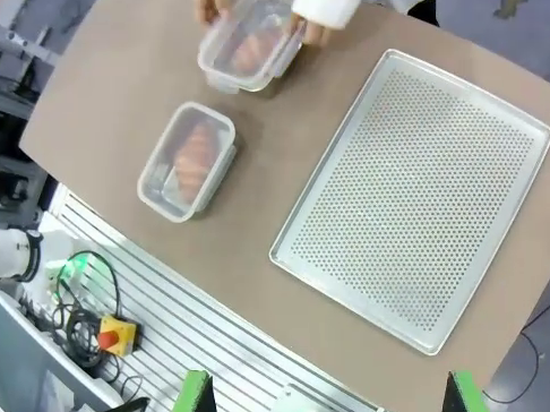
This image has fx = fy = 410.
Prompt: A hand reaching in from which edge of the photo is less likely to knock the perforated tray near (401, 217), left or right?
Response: left

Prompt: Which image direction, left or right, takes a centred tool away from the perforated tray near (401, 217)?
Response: left

